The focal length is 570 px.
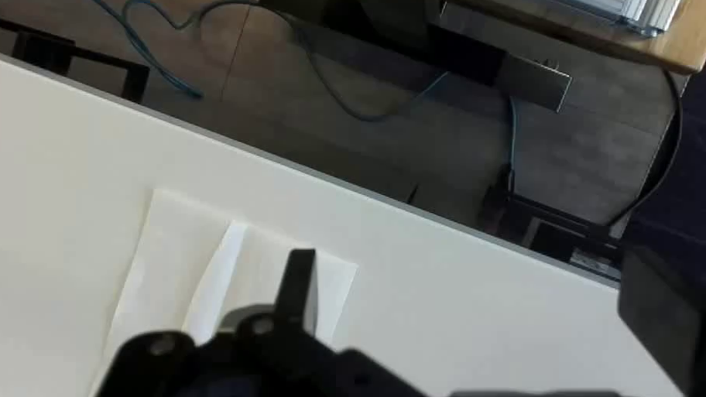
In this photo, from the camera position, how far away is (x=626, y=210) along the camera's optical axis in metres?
1.170

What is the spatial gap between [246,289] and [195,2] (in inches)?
41.73

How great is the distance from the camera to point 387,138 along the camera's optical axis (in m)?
1.240

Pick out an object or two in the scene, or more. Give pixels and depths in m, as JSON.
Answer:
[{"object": "napkin", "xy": [172, 249], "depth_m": 0.406}]

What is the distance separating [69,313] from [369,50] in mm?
935

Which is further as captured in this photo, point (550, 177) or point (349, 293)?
point (550, 177)

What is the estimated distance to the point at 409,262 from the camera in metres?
0.381

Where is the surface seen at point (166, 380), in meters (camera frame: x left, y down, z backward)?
(0.032, 0.032, -0.099)

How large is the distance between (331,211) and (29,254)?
22.9 cm

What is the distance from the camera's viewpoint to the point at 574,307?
367mm

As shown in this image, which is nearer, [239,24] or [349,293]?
[349,293]

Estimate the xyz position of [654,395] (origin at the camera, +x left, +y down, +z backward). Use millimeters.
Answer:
(-195, 127, -364)

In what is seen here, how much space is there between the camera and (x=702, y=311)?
124mm

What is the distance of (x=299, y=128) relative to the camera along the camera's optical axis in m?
1.269

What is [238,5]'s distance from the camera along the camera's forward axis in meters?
1.269

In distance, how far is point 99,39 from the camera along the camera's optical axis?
4.374ft

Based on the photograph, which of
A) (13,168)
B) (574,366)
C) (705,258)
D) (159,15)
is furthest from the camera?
(159,15)

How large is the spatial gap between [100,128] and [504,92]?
0.902m
